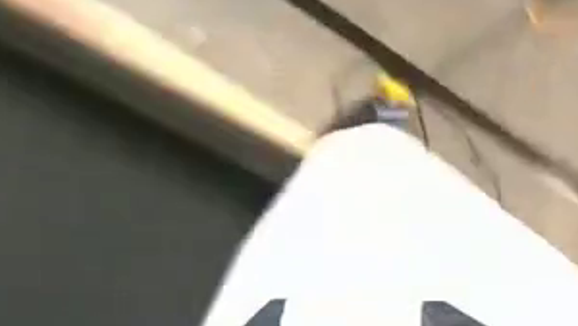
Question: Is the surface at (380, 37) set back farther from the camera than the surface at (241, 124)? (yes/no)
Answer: yes

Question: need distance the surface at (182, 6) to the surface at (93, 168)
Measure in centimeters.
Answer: 120

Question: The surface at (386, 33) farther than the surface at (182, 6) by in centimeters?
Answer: 32

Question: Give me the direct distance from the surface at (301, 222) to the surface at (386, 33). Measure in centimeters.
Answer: 158

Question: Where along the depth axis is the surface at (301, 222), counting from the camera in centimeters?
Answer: 21

